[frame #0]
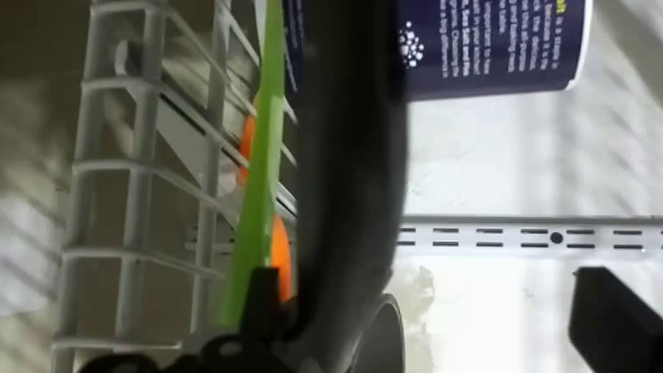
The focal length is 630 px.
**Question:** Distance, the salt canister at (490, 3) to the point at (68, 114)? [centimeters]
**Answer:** 44.4

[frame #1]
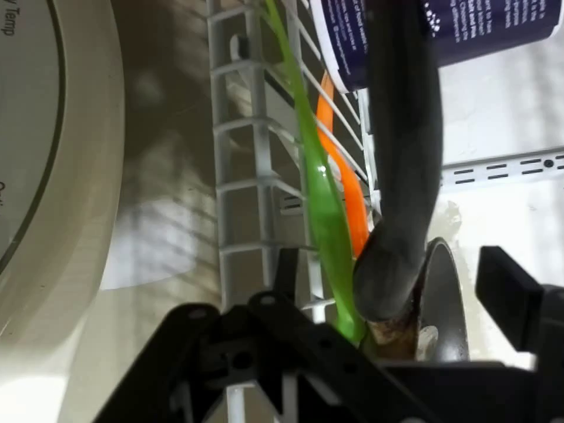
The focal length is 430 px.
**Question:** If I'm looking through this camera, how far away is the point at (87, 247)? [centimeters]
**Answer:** 31.0

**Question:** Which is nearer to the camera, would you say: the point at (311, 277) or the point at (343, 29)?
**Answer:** point at (311, 277)

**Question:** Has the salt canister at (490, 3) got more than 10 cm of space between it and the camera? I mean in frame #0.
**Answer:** yes

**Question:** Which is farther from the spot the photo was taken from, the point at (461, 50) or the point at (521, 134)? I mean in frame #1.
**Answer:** point at (521, 134)

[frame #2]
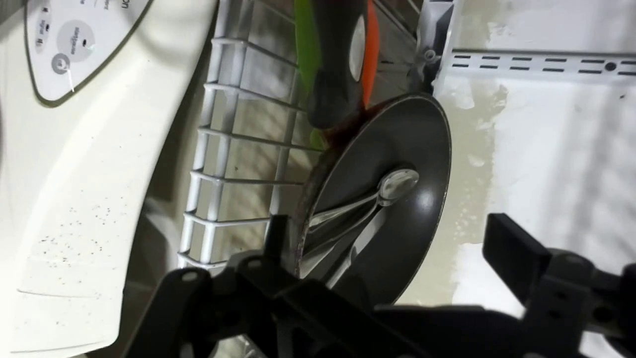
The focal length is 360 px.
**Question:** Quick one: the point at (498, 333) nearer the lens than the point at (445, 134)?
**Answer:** yes

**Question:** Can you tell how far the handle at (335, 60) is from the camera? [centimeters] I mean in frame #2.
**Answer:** 21.2

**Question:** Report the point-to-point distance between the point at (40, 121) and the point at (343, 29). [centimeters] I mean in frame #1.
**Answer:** 19.9

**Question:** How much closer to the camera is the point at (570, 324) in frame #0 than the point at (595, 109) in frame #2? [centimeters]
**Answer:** 23.2

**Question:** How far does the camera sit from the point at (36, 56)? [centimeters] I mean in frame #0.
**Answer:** 58.7

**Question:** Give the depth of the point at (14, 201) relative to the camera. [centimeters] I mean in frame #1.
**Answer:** 27.7

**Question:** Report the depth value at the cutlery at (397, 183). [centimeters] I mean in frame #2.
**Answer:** 32.7

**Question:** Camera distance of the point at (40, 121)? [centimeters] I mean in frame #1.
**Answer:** 28.6

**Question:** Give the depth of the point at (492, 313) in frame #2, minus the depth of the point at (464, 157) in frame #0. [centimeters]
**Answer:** -42.0

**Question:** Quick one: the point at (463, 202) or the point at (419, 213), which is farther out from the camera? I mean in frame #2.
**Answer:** point at (463, 202)

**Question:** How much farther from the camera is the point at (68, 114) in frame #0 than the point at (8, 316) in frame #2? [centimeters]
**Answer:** 23.2

